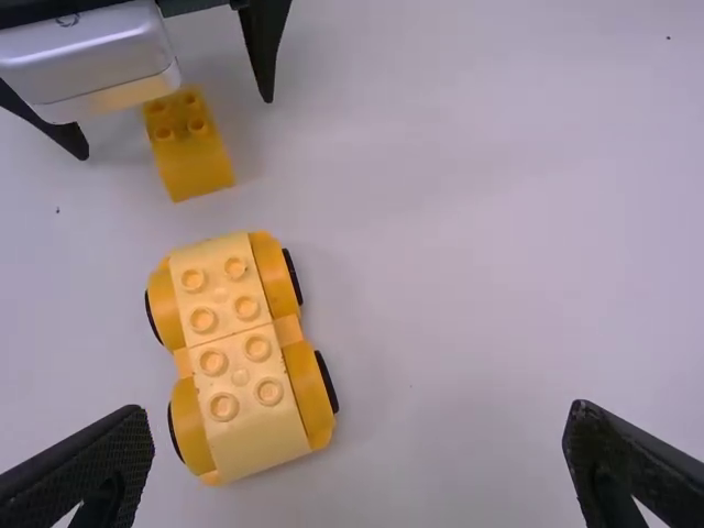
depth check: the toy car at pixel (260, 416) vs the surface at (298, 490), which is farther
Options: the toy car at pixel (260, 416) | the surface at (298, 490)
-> the surface at (298, 490)
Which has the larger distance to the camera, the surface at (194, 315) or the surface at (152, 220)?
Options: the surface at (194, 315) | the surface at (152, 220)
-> the surface at (152, 220)
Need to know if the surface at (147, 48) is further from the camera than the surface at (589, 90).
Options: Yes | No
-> No
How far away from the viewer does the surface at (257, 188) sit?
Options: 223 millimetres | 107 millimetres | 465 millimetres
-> 223 millimetres
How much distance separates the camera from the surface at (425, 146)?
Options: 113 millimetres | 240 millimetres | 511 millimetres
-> 240 millimetres
